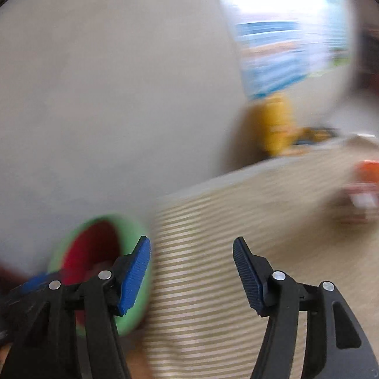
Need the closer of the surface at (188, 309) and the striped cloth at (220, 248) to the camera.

surface at (188, 309)

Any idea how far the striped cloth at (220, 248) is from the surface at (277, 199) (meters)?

0.117

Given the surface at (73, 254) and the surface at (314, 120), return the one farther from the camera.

surface at (314, 120)

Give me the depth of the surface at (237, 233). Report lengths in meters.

0.250

